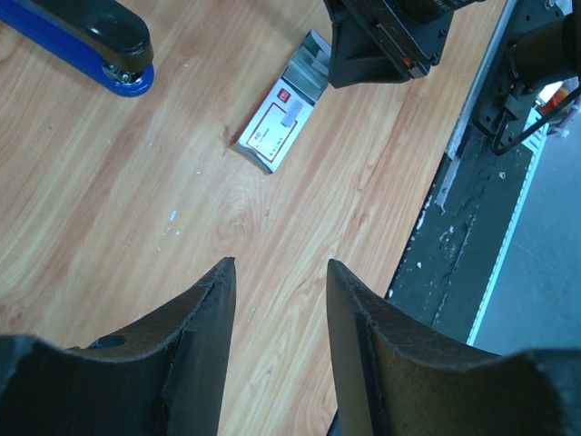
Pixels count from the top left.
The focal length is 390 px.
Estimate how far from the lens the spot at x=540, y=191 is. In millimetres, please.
Looks like 475 mm.
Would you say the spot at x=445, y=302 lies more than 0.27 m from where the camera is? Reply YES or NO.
YES
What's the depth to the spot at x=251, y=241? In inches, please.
Around 13 in.
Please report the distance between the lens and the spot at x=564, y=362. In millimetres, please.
34 mm or so.
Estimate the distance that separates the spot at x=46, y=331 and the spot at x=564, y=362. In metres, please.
That's roughly 0.30 m.
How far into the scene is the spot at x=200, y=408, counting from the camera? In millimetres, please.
Looks like 83 mm.
